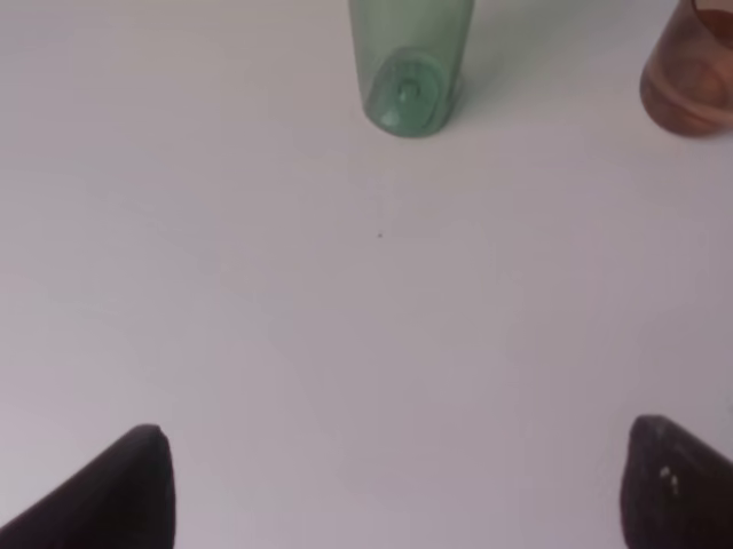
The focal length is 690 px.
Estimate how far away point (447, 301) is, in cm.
39.6
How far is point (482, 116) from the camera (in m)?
0.431
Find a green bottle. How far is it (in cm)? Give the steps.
Pixel: (408, 40)
Opposite edges: (357, 68), (459, 68)
Size in pixels = 459 - 357 = 102 px
True size ≈ 5.7 cm
Depth = focal length · true size / size in pixels = 690 · 5.7 / 102 = 38.6 cm
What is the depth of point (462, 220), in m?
0.411
